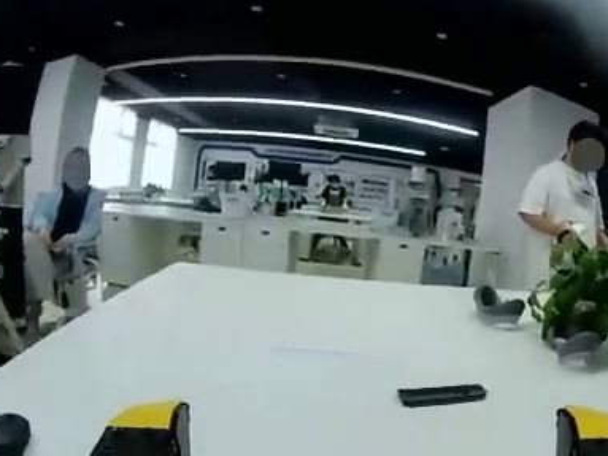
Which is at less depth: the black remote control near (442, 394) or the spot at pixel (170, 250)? black remote control near (442, 394)
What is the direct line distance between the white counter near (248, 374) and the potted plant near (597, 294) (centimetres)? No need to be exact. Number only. 75
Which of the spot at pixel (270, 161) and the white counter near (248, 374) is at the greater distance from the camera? spot at pixel (270, 161)
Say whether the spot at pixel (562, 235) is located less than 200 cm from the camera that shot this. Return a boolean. True
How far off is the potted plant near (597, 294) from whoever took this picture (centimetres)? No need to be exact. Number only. 53
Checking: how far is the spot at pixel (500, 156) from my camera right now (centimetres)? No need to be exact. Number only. 271
